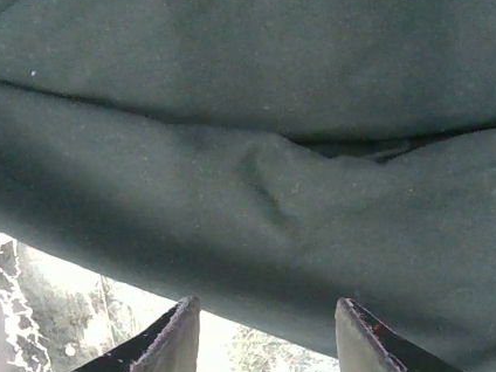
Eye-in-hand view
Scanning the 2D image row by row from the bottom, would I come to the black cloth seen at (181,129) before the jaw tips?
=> no
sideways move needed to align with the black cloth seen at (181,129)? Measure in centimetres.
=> 3.8 to the left
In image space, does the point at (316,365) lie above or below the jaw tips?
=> below
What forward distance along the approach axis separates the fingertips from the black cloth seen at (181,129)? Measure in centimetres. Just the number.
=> 9.0
